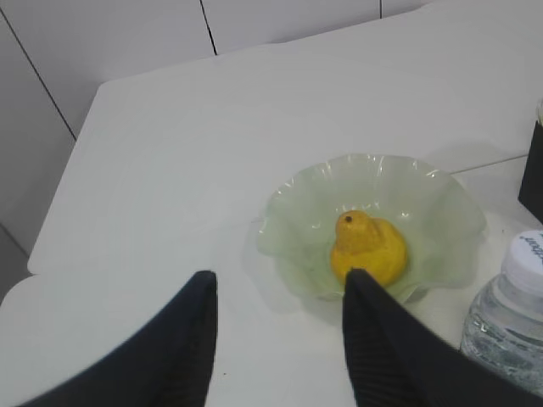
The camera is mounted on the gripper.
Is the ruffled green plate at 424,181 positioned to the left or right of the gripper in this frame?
right
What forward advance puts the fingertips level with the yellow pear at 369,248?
about 9.3 in
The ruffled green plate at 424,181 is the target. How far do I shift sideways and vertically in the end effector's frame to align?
right 6.5 in, then down 3.3 in
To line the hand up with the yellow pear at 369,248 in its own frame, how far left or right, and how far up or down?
right 3.3 in, then down 4.4 in
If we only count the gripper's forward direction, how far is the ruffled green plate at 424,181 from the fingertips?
about 13.2 in
